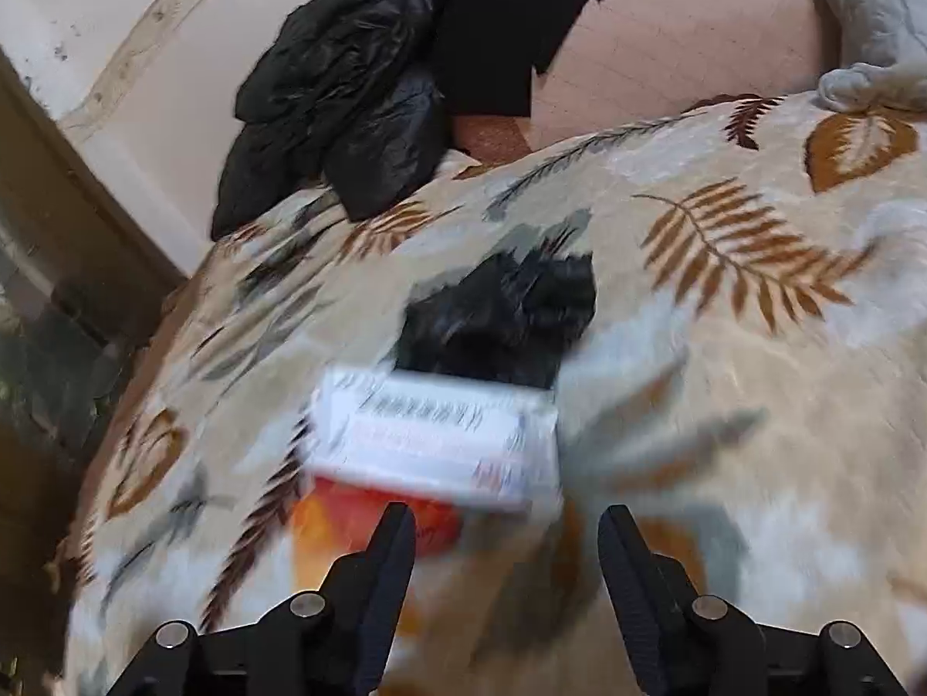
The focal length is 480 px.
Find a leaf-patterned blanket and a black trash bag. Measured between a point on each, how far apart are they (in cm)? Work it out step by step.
Leaf-patterned blanket: at (850, 368), depth ≈ 18.2 cm
Black trash bag: at (506, 327), depth ≈ 19.0 cm
Offset across the image ≈ 16.4 cm
Depth offset = 19.0 − 18.2 = 0.8 cm
Straight-line distance = √(offset across the image² + depth offset²) = √(16.4² + 0.8²) = 16.4 cm
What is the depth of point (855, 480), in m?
0.154
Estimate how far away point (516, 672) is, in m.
0.169
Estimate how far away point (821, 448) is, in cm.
17.0
